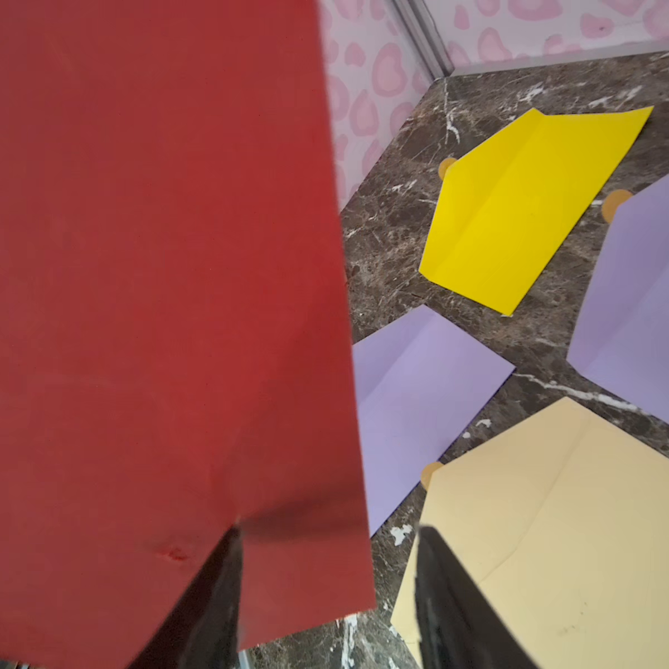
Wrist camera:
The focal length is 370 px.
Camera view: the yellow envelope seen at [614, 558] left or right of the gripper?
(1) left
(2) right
2

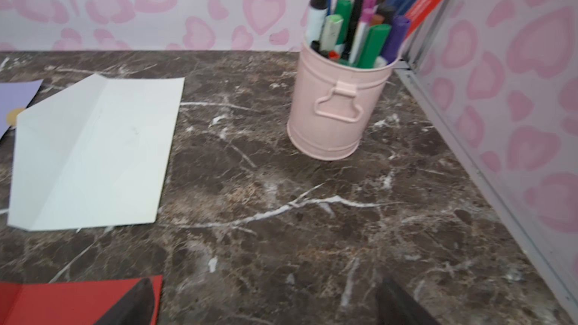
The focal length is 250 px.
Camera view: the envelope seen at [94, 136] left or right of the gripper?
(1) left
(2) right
1

